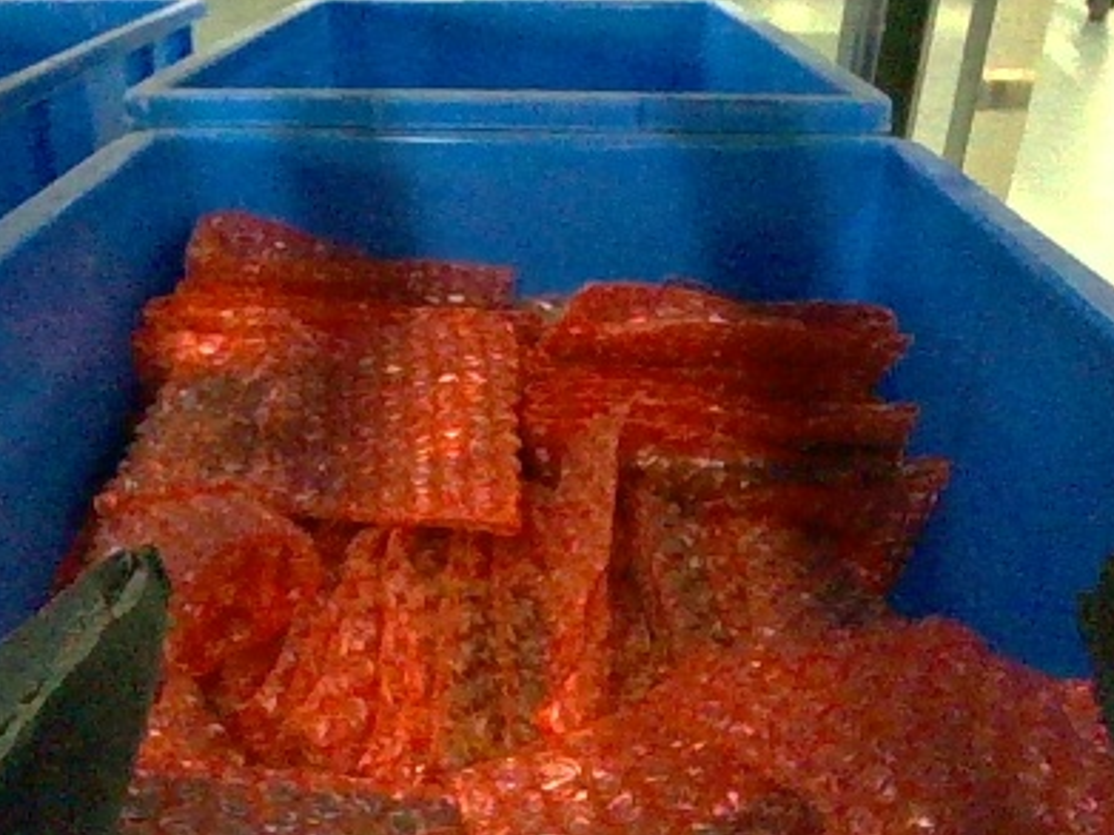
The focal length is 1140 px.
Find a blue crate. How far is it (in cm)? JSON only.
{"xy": [340, 64], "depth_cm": 91.0}
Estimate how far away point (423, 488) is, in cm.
36.1
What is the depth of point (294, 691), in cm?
28.4
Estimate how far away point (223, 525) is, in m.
0.32
